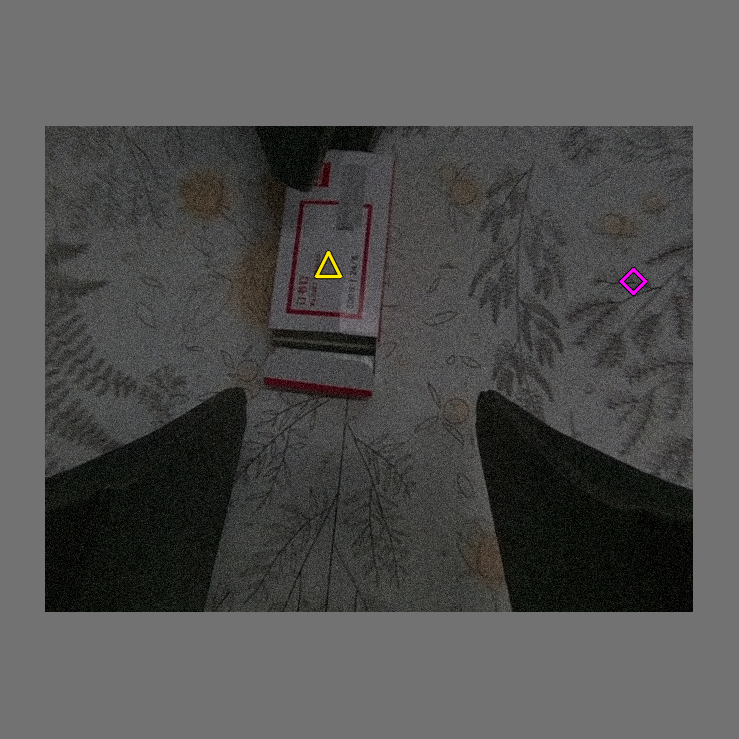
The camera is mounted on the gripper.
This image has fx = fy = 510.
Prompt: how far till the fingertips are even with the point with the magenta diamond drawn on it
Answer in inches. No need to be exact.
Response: 2 in

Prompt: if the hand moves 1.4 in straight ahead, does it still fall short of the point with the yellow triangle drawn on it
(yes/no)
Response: yes

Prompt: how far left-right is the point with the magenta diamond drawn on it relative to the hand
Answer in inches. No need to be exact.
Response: right by 4 in

